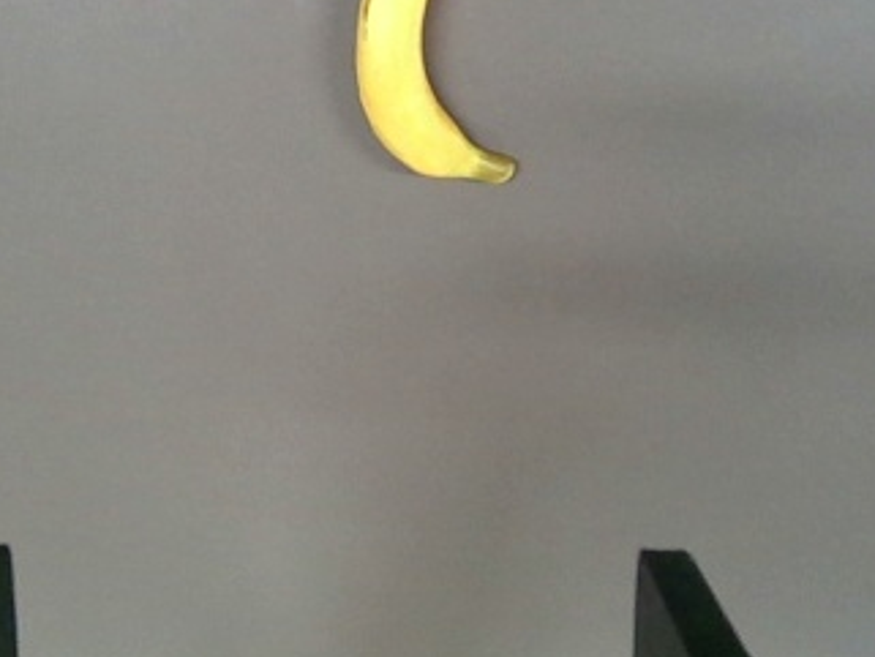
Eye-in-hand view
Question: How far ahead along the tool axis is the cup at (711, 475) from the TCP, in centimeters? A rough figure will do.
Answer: Cup not visible.

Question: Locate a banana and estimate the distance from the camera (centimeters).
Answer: (407, 31), 57 cm

